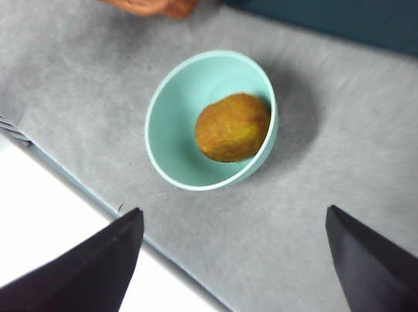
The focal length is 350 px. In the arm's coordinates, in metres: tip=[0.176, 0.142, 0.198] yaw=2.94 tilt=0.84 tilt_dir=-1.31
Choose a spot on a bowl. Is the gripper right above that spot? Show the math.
Bowl: pixel (172, 128)
Where the gripper would land: (334, 245)
Error right in the image ≈ -0.134 m
Error up in the image ≈ 0.106 m
Image right, in the arm's axes = (cos(yaw), sin(yaw)) = (cos(2.94), sin(2.94)) = (-0.980, 0.200)
Image up, in the arm's axes = (-sin(yaw), cos(yaw)) = (-0.200, -0.980)
Move = error right · image right + error up · image up = -0.134 · (-0.980, 0.200) + 0.106 · (-0.200, -0.980) = (0.110, -0.131) m
New position = tip + move = (0.176, 0.142) + (0.110, -0.131) = (0.286, 0.011) m
Length of the move = √(0.110² + (-0.131)²) = 0.171 m
Lined up (within 0.02 m)? 0.171 ≥ 0.02, so no
